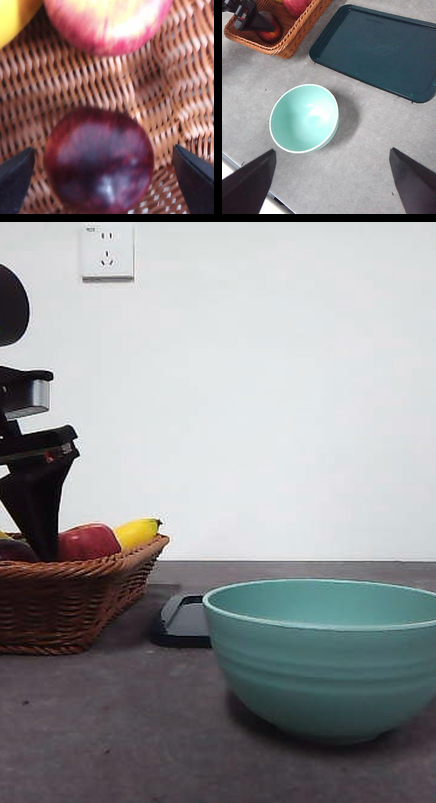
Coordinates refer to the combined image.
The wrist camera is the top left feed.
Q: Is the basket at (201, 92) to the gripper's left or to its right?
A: right
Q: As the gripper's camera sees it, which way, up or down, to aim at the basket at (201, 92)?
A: up
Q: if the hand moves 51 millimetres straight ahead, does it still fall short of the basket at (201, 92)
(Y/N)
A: N
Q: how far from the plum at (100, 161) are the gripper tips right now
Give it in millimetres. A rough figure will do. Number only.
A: 18
